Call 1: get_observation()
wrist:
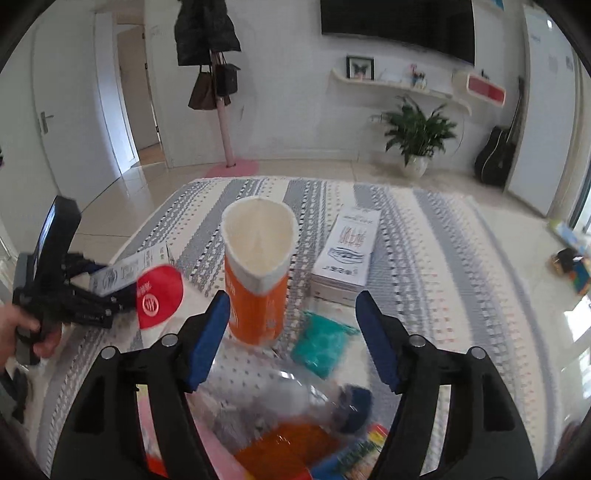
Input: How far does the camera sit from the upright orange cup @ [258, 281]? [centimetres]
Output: 11.4 cm
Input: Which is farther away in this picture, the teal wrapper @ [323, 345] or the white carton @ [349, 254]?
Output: the white carton
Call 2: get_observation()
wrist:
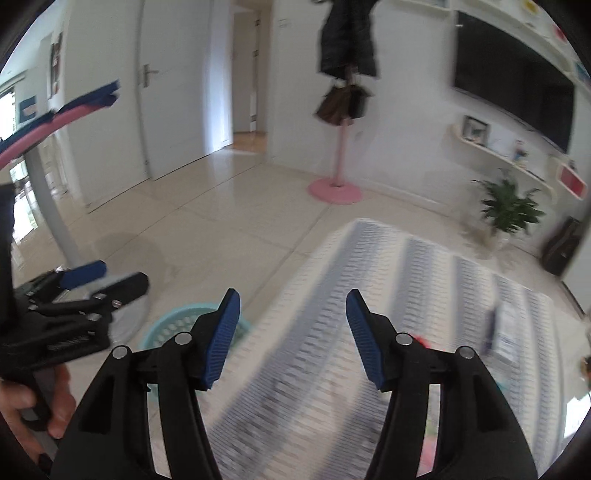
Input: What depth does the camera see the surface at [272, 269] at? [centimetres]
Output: 94.2 cm
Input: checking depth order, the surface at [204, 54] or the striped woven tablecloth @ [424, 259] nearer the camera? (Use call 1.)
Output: the striped woven tablecloth @ [424, 259]
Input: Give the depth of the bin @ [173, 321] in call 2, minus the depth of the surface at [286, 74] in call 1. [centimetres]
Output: -75.2 cm
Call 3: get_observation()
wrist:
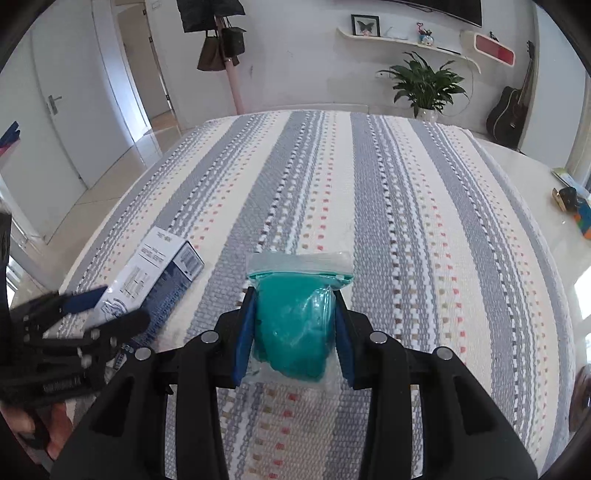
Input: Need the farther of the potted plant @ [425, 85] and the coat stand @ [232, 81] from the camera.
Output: the coat stand
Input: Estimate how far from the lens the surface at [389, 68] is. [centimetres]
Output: 110.8 cm
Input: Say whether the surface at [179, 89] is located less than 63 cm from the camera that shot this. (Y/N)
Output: N
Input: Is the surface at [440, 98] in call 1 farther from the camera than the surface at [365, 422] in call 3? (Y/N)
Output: Y
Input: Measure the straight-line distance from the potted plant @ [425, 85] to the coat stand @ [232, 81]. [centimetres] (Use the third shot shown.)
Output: 116.7 cm
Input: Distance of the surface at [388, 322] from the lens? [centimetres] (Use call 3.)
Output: 15.2 cm
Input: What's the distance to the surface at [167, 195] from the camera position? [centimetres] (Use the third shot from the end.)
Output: 132.3 cm
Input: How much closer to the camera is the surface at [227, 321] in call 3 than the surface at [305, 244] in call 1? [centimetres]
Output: 21.9 cm
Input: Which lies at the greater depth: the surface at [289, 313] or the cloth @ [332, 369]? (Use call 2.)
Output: the surface at [289, 313]
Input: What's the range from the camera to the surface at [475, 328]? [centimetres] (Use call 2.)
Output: 28.3 cm
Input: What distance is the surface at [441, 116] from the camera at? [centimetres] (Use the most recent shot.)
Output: 124.1 cm
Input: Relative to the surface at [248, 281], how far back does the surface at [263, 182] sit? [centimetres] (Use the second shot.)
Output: 76.0 cm
